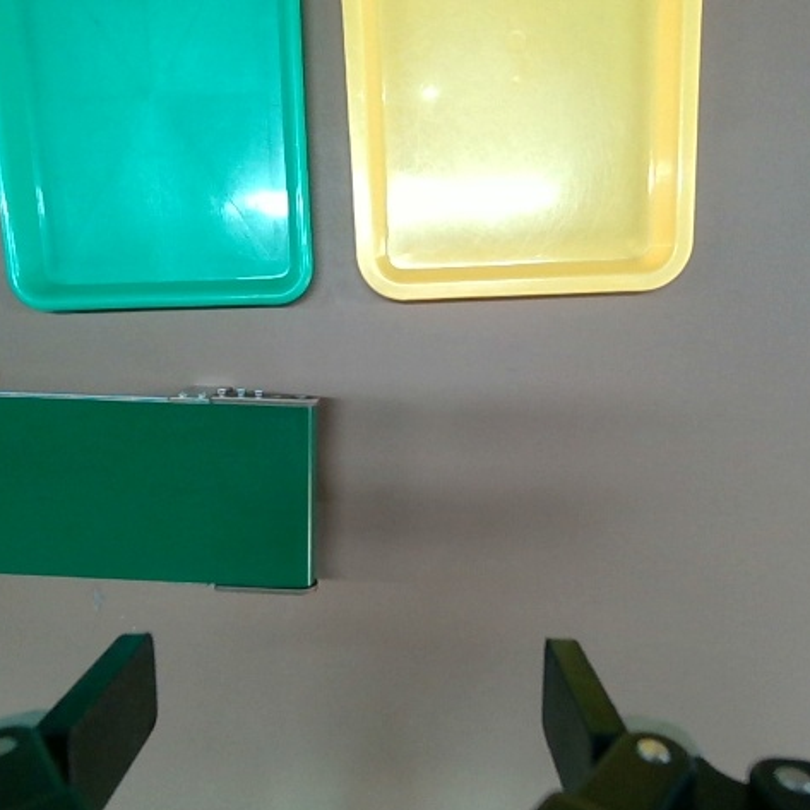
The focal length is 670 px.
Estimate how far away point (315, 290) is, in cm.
55.8
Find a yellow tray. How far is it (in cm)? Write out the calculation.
Position in the image: (523, 129)
Edge pixels: (351, 149), (694, 149)
Apparent span = 694 - 351 = 343 px
Actual span ≈ 26.5 cm
Distance from the camera = focal length × actual span / apparent span = 670 × 26.5 / 343 = 51.8 cm
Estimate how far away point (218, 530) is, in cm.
52.7
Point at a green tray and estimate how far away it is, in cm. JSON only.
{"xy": [146, 120], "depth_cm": 53.8}
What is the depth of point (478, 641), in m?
0.611
